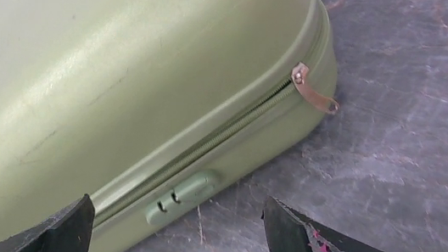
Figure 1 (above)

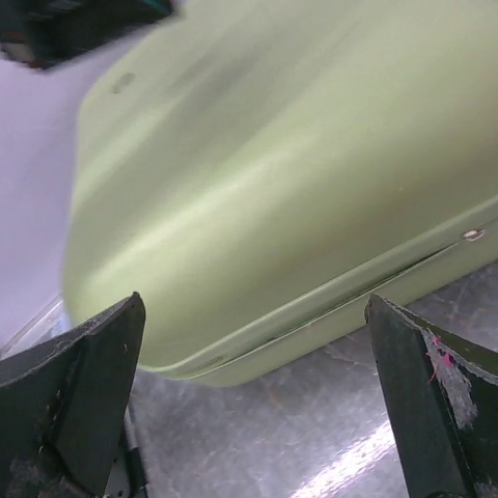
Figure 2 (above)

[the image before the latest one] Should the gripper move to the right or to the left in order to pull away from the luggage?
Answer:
right
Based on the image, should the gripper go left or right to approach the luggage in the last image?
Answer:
right
